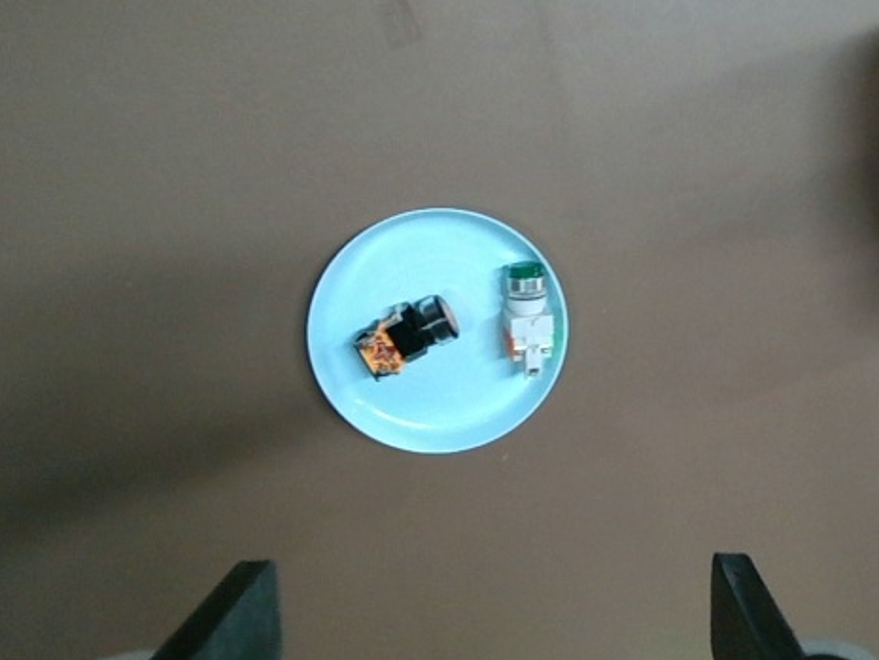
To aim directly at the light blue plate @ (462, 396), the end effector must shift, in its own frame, down.
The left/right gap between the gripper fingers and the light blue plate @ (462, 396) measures 5 centimetres left.
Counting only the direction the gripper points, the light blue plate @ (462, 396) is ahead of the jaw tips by 39 centimetres.
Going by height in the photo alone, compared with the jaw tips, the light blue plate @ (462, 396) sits higher.
